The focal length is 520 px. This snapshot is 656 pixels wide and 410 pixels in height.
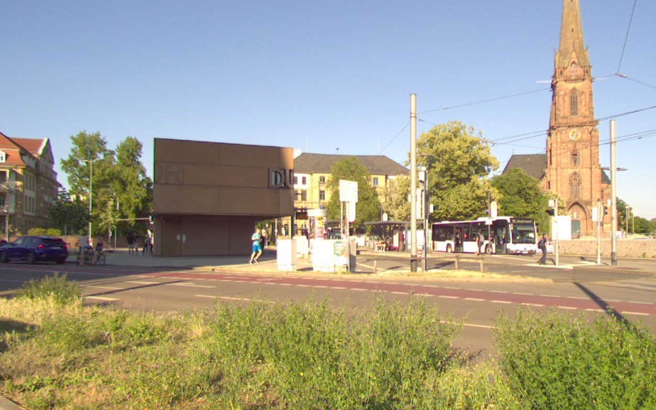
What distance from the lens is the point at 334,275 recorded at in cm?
1872

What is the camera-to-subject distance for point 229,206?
35645 mm

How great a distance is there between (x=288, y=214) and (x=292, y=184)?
222 cm

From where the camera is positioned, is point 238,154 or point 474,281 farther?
point 238,154

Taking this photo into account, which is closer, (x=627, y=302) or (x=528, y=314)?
(x=528, y=314)

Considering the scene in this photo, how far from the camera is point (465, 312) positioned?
10.2m

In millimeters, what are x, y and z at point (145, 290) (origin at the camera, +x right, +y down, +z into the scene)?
(-5274, 2418, 15597)

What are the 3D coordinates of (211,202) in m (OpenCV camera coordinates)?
(-7.63, -0.11, 35.33)

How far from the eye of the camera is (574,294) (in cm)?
1314

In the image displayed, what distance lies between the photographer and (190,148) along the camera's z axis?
3514cm

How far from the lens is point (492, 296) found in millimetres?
12643

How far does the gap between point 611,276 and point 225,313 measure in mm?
16188

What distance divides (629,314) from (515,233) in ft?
99.0

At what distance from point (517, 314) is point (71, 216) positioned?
4436 centimetres

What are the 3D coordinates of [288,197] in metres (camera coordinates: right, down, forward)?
(-2.70, -0.53, 36.91)

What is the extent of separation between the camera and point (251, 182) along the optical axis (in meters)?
36.2

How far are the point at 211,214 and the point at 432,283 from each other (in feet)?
73.1

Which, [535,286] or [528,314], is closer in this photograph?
[528,314]

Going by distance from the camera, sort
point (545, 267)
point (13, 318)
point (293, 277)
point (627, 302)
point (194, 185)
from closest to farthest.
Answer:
point (13, 318) < point (627, 302) < point (293, 277) < point (545, 267) < point (194, 185)

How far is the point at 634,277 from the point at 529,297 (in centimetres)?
981

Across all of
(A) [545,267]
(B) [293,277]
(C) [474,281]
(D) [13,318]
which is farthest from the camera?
(A) [545,267]

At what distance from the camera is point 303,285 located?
16.1m

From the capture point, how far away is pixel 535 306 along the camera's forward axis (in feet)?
35.8
